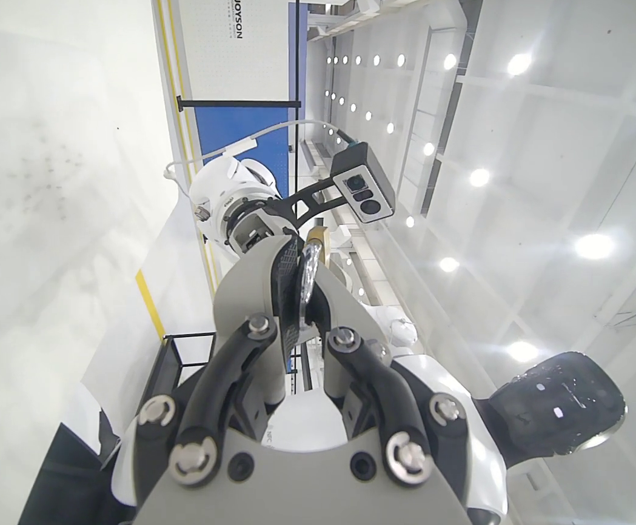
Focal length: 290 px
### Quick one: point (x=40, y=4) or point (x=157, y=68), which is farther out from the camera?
Point (x=157, y=68)

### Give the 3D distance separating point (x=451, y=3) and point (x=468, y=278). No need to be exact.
Approximately 4.1 metres

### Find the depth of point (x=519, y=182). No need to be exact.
Approximately 3.8 metres

